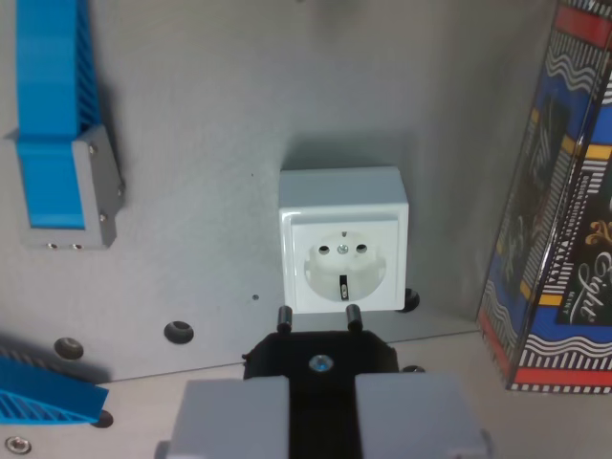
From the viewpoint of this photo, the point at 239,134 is 0.30 m away.
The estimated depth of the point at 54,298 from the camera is 0.34 m.
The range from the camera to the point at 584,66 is 0.24 m.
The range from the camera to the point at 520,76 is 0.29 m.
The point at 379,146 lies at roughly 0.30 m from the camera.
